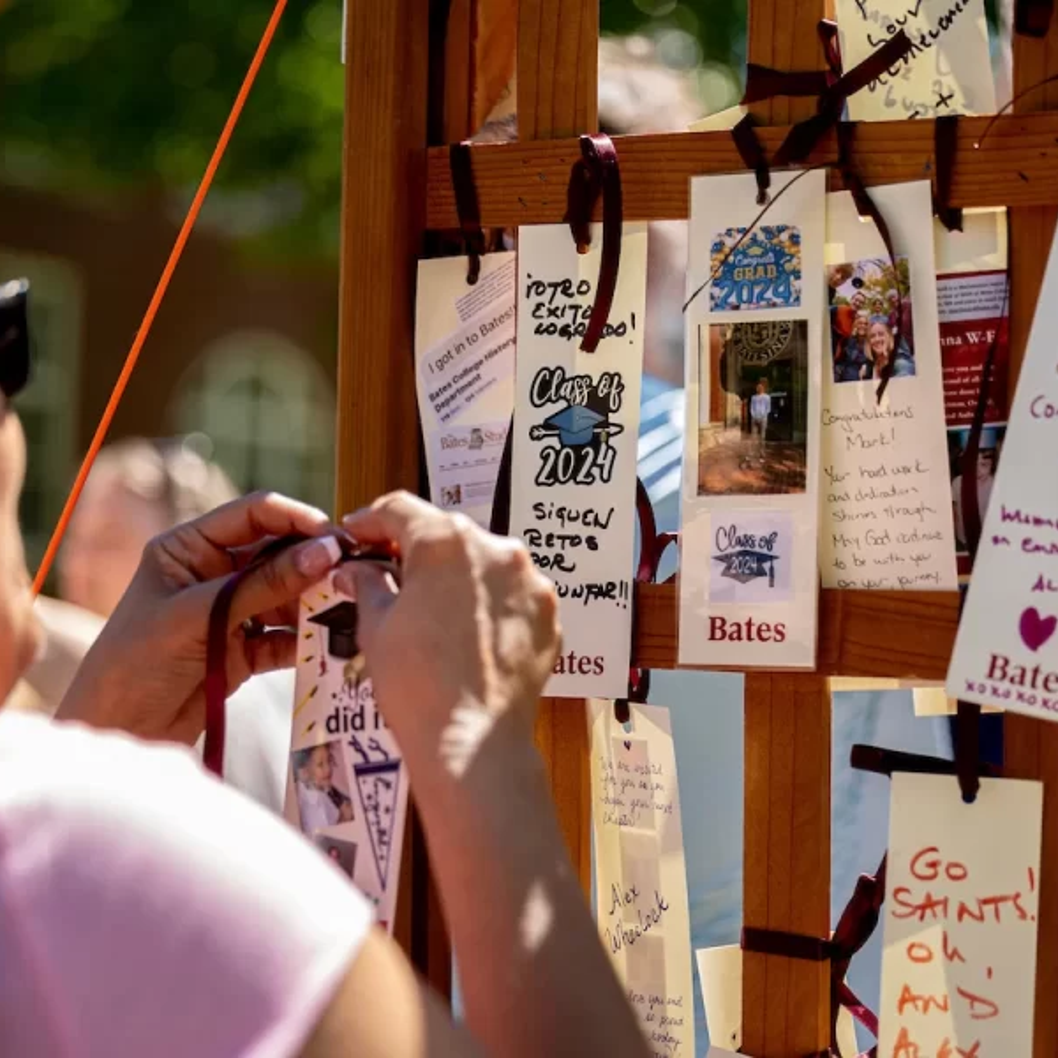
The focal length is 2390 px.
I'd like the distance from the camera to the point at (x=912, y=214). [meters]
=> From the viewpoint of this photo, the point at (x=912, y=214) is 1.024 m away.
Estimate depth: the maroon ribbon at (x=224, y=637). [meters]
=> The z-distance from the camera to the maroon ribbon at (x=224, y=637) is 1.101 m.
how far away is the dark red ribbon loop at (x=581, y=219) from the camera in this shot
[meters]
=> The distance between the lens and the dark red ribbon loop at (x=581, y=219) is 1.091 m.
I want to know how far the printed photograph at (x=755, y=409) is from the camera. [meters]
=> The distance from the camera to the printed photograph at (x=755, y=409) is 1.053 m.
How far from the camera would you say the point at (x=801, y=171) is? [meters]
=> The z-distance from the camera to the point at (x=801, y=171) is 1.044 m.
